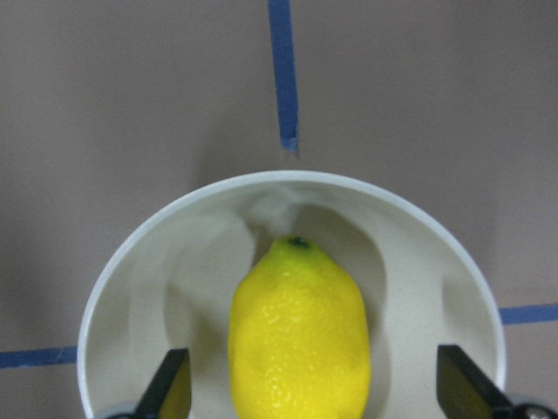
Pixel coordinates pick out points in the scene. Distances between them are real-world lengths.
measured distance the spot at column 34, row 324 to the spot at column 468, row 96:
25cm.
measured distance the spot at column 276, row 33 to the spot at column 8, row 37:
13cm.
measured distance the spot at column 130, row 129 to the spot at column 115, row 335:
10cm.
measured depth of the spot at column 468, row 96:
19cm.
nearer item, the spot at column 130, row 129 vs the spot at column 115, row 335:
The spot at column 115, row 335.
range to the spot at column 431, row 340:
20cm.
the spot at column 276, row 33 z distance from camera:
18cm.
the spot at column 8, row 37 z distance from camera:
19cm.
